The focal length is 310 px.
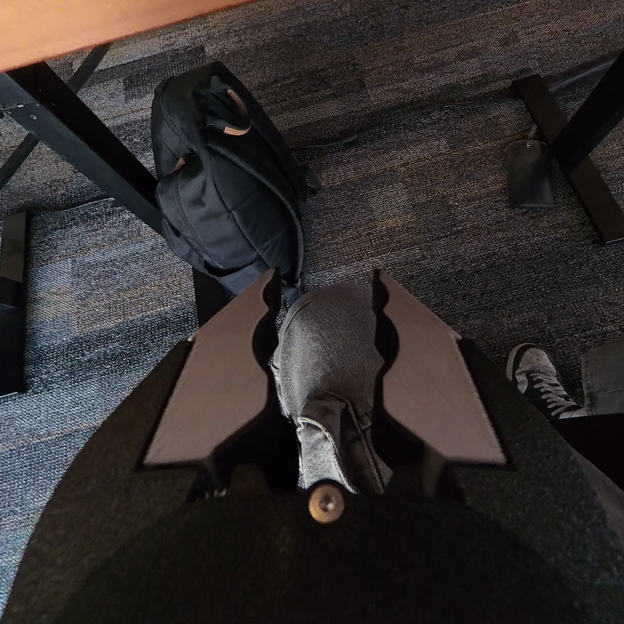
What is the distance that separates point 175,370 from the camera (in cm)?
8.5

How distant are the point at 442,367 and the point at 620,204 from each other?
1.06m

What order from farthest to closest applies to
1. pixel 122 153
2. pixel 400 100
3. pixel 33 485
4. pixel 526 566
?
pixel 400 100
pixel 33 485
pixel 122 153
pixel 526 566

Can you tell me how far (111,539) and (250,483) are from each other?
0.073 ft

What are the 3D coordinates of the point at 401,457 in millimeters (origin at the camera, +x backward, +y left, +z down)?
(-72, -21, 33)

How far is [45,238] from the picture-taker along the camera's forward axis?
3.311ft

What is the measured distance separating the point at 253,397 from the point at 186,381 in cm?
1.9

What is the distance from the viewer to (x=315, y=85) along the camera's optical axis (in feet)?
3.30

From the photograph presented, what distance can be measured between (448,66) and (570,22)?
16.47 inches

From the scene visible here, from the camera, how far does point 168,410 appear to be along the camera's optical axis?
0.07 metres

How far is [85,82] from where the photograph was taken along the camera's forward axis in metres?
1.17

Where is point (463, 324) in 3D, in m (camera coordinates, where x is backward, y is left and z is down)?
(-0.745, -0.377, 0.031)

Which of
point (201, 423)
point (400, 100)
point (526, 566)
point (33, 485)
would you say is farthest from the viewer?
point (400, 100)

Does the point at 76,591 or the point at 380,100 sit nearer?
the point at 76,591

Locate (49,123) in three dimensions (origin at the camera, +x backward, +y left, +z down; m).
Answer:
(-0.436, 0.351, -0.255)

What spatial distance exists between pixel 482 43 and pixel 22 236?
1561 mm

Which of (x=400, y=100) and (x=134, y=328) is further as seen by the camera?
(x=400, y=100)

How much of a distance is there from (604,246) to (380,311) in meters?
0.95

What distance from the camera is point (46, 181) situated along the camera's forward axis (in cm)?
107.2

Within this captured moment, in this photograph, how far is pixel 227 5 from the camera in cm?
7.9

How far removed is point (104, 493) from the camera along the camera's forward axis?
0.06 meters

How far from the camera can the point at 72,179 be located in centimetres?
105.7
